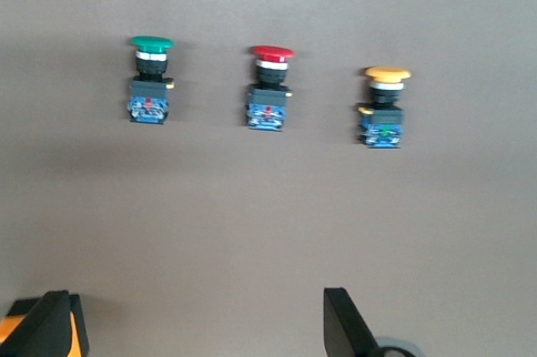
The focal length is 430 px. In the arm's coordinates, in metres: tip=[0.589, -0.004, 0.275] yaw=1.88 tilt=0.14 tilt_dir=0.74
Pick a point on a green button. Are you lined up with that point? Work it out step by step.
Green button: at (150, 81)
Where the gripper would land: (195, 132)
Error right in the image ≈ -0.039 m
Error up in the image ≈ 0.055 m
Image right, in the arm's axes = (cos(yaw), sin(yaw)) = (cos(1.88), sin(1.88)) = (-0.304, 0.953)
Image up, in the arm's axes = (-sin(yaw), cos(yaw)) = (-0.953, -0.304)
Move = error right × image right + error up × image up = -0.039 × (-0.304, 0.953) + 0.055 × (-0.953, -0.304) = (-0.041, -0.054) m
Goal = tip + move = (0.589, -0.004) + (-0.041, -0.054) = (0.548, -0.058) m
Distance to move = √((-0.041)² + (-0.054)²) = 0.068 m
Lined up (within 0.02 m)? 0.068 ≥ 0.02, so no
